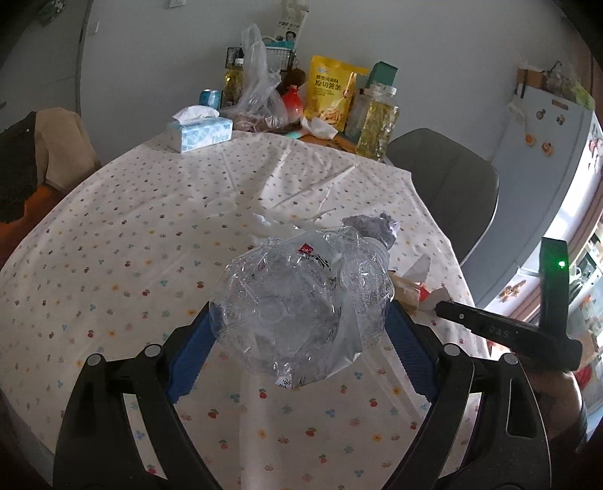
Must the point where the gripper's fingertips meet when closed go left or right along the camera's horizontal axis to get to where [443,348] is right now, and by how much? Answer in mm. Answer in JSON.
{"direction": "right", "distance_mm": 53}

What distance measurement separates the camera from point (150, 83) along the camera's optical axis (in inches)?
31.96

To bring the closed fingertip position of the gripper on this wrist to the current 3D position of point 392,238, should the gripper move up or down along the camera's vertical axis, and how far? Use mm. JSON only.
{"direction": "up", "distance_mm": 37}

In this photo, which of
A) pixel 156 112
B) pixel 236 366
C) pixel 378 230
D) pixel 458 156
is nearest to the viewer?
pixel 236 366

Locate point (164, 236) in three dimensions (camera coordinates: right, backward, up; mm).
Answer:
(-159, -237, 5)

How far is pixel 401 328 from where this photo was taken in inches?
3.59

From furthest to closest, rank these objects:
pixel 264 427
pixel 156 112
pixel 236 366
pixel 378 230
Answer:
1. pixel 156 112
2. pixel 378 230
3. pixel 236 366
4. pixel 264 427

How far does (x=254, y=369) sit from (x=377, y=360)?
13.5 cm

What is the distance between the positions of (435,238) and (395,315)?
1.098 feet

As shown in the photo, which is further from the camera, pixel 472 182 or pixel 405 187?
pixel 472 182

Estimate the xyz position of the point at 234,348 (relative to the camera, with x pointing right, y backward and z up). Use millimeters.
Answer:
(-30, -93, -48)

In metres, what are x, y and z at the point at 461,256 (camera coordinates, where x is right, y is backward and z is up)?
(0.514, -0.618, -0.050)

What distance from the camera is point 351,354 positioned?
9.5 cm

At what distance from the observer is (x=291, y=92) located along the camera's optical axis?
0.672m

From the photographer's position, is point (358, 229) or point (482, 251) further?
point (482, 251)

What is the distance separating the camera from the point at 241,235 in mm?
265

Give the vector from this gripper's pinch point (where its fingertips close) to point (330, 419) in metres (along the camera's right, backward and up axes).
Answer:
(0.022, -0.004, -0.099)

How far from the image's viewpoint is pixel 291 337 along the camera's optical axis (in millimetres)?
95

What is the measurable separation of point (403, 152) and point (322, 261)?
814 mm

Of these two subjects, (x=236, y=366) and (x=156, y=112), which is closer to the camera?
(x=236, y=366)

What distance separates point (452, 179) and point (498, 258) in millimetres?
560

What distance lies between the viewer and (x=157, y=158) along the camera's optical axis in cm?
38.7

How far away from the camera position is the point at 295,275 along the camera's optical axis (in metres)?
0.103

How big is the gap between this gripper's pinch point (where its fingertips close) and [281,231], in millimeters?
157

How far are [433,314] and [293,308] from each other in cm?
21.6

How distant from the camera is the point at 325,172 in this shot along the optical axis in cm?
46.4

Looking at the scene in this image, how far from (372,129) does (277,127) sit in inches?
10.86
